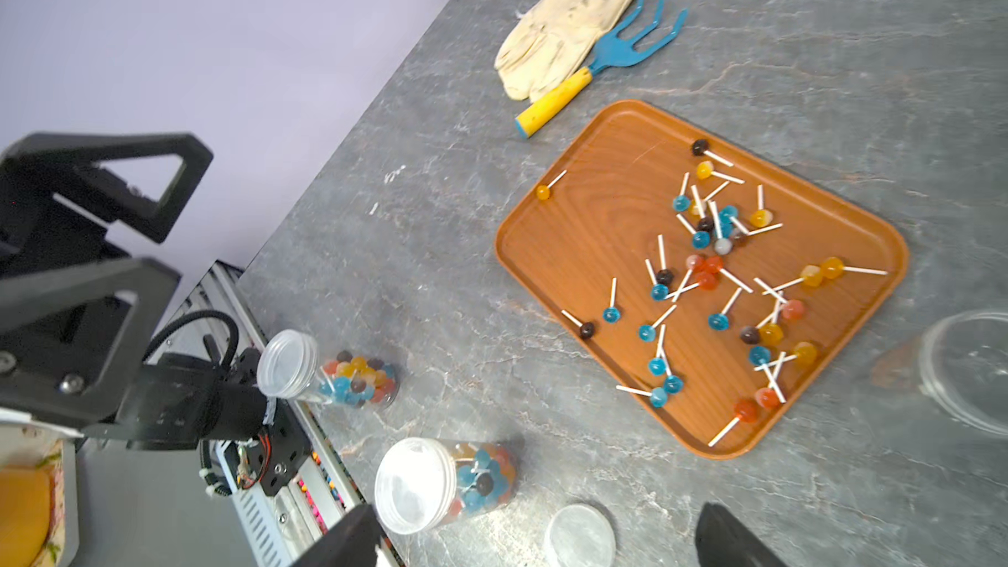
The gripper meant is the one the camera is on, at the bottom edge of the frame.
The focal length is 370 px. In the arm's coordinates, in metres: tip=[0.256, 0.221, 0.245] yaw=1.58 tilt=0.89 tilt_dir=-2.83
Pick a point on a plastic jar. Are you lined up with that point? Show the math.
Plastic jar: pixel (440, 480)
Spot straight below the gripper: (636, 492)
Error right in the picture: about -0.112 m
Error up in the picture: about 0.008 m
Picture right, in the arm's axes = (cos(yaw), sin(yaw)) = (cos(1.58), sin(1.58)) = (-0.009, 1.000)
Picture up, in the arm's axes = (-sin(yaw), cos(yaw)) = (-1.000, -0.009)
Move = error right * picture right + error up * picture up = -0.112 * (-0.009, 1.000) + 0.008 * (-1.000, -0.009) = (-0.007, -0.112) m
Goal = tip + move = (0.256, 0.221) + (-0.007, -0.112) = (0.249, 0.109) m
Distance to move = sqrt((-0.007)^2 + (-0.112)^2) = 0.112 m
Lined up (within 0.02 m)? 0.112 >= 0.02, so no
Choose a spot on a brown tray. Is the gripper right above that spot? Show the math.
Brown tray: pixel (573, 240)
Spot straight below the gripper: (636, 492)
Error right in the picture: about -0.044 m
Error up in the picture: about 0.224 m
Picture right, in the arm's axes = (cos(yaw), sin(yaw)) = (cos(1.58), sin(1.58)) = (-0.009, 1.000)
Picture up, in the arm's axes = (-sin(yaw), cos(yaw)) = (-1.000, -0.009)
Move = error right * picture right + error up * picture up = -0.044 * (-0.009, 1.000) + 0.224 * (-1.000, -0.009) = (-0.224, -0.046) m
Goal = tip + move = (0.256, 0.221) + (-0.224, -0.046) = (0.032, 0.175) m
Distance to move = sqrt((-0.224)^2 + (-0.046)^2) = 0.229 m
Lined up (within 0.02 m)? 0.229 >= 0.02, so no
